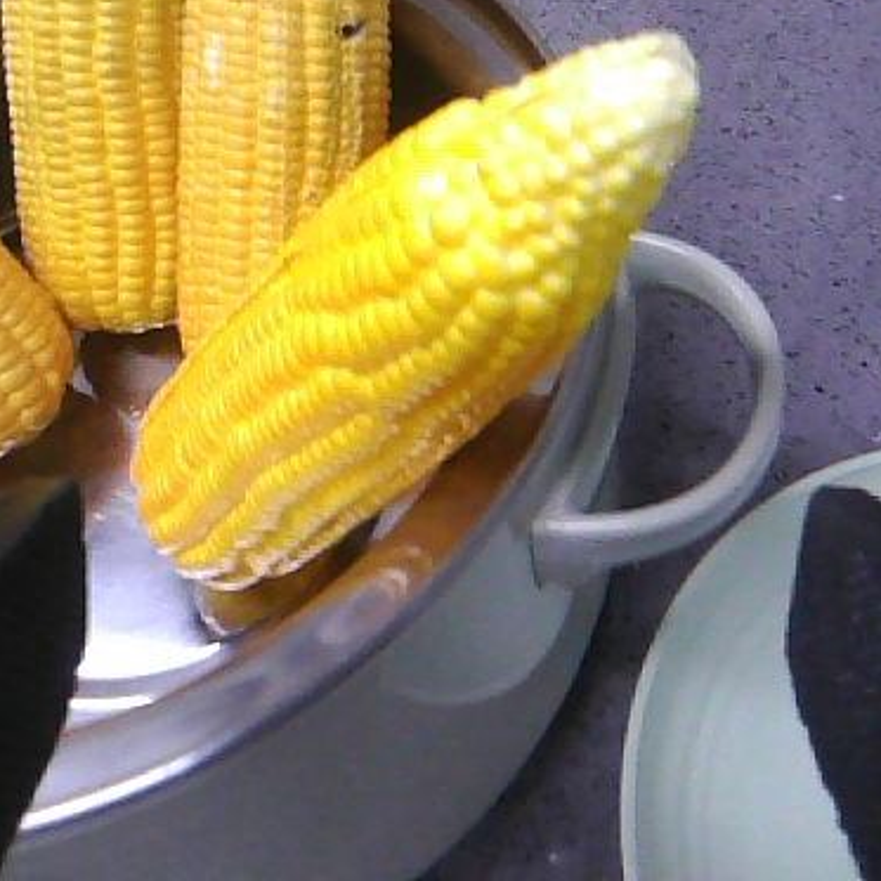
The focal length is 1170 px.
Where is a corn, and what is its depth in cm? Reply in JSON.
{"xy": [454, 268], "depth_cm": 16.9}
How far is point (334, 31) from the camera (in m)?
0.270
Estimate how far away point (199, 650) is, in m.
0.292
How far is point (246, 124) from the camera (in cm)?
27.2
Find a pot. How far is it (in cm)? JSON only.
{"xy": [334, 740], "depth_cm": 20.3}
